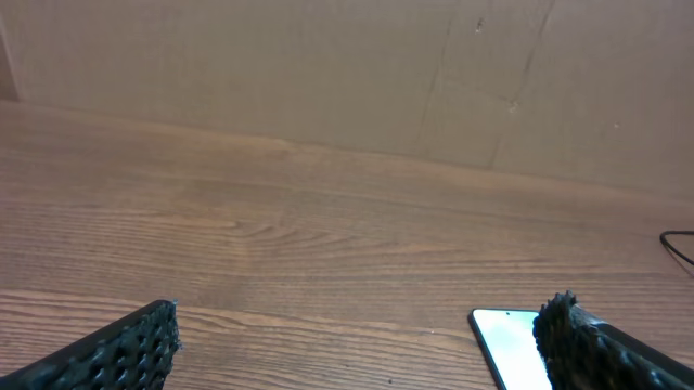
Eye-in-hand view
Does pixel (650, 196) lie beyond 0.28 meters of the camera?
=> yes
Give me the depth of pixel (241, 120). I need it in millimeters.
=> about 597 millimeters
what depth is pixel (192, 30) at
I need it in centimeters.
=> about 53.0 centimeters
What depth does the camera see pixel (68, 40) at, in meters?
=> about 0.533 meters
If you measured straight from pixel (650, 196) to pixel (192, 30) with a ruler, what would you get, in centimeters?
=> about 85.2 centimeters
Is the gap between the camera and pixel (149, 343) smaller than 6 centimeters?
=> no
